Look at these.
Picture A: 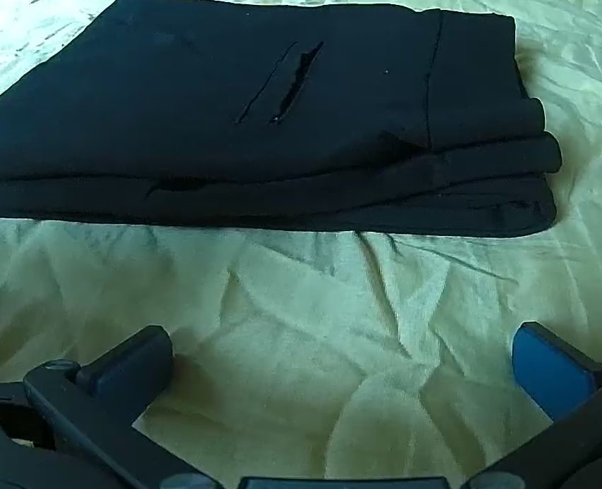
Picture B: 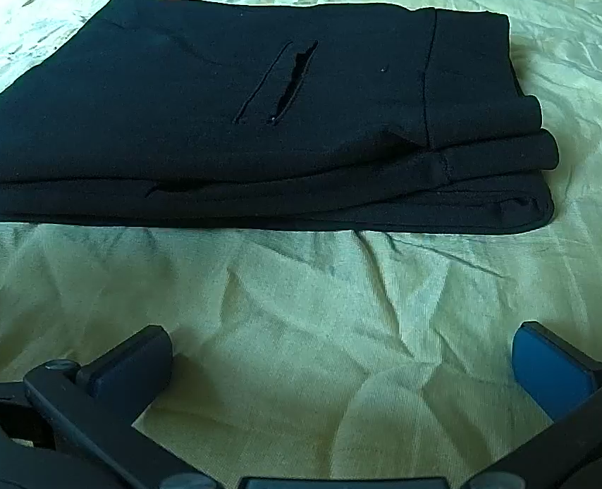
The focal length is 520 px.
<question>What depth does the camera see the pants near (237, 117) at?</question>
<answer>19.3 cm</answer>
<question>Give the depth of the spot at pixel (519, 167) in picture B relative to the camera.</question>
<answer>16.8 cm</answer>
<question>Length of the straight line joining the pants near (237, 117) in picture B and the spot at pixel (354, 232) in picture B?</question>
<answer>6.2 cm</answer>
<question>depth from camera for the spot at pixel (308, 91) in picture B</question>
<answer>20.8 cm</answer>
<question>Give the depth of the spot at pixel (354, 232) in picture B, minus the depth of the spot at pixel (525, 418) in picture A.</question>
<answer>6.0 cm</answer>
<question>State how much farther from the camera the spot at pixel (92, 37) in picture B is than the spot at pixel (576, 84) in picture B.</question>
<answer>4.3 cm</answer>
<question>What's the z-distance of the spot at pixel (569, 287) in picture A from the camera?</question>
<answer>15.3 cm</answer>
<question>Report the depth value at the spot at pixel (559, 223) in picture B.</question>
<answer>17.5 cm</answer>
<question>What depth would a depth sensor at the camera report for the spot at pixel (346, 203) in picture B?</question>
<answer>17.3 cm</answer>
